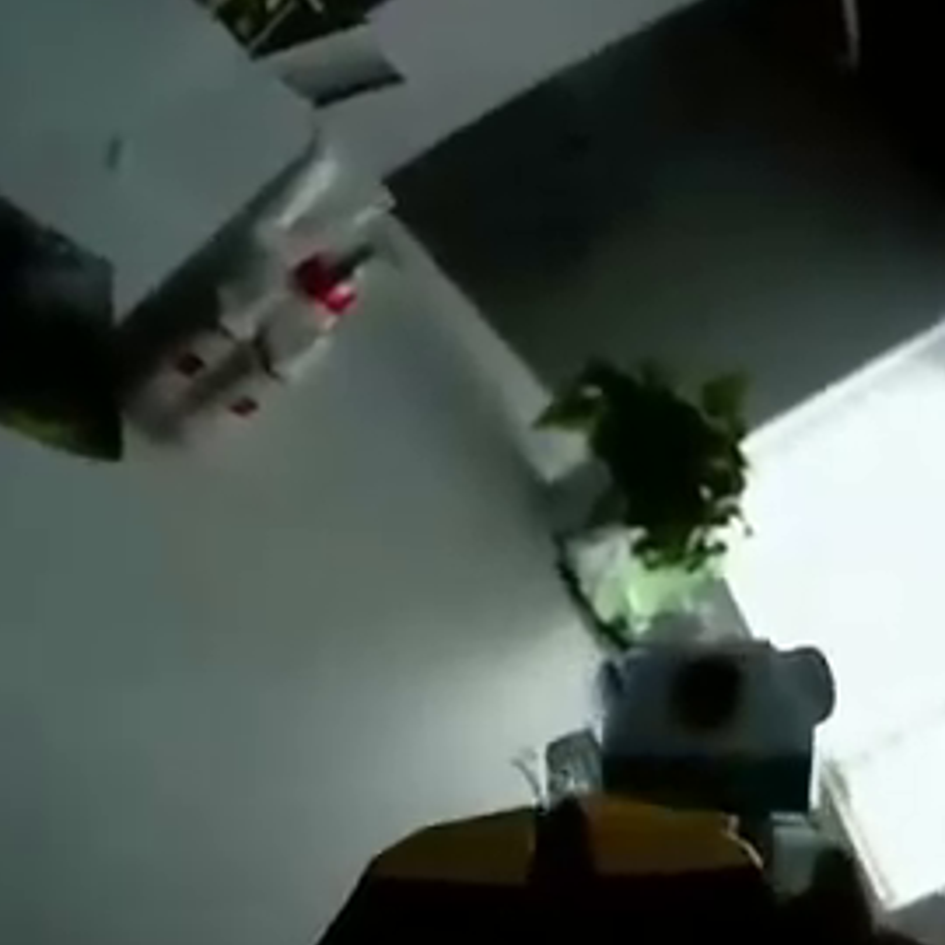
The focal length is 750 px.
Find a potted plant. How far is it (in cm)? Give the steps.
Location: (652, 512)
Edges: (564, 502), (739, 495)
Size in pixels = sqrt((739 - 564)^2 + (502 - 495)^2) = 175 px
Actual size: about 29.4 cm
Distance = focal length * actual size / size in pixels = 750 * 29.4 / 175 = 126.0 cm
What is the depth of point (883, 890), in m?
2.00
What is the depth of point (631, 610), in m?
1.27
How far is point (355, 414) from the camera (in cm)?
67.5
